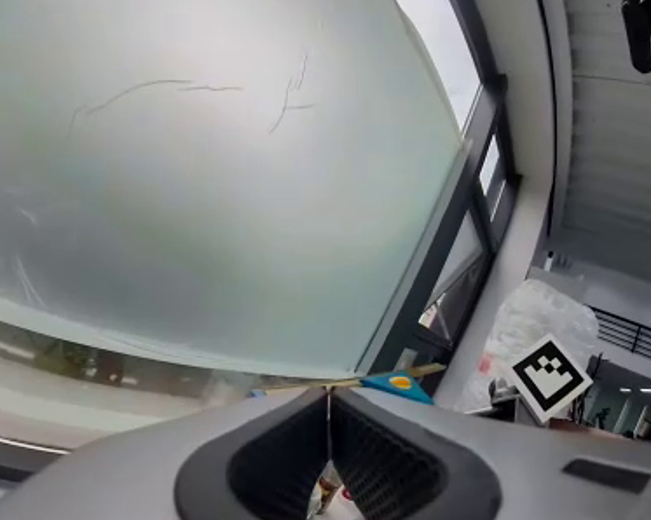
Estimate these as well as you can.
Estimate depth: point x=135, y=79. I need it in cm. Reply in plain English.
The camera is separated from point x=135, y=79 by 34.9cm.
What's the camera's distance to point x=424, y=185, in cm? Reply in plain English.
Seen from the camera, point x=424, y=185 lies at a depth of 103.0cm.
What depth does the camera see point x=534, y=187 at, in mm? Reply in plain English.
From the lens, point x=534, y=187 is about 1749mm away.
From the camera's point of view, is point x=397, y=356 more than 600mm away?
yes
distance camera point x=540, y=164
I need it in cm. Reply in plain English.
From where the picture was taken, point x=540, y=164 is about 160.7cm away.
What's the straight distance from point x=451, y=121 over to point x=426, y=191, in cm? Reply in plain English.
A straight line from point x=451, y=121 to point x=426, y=191 would be 37.0cm long.
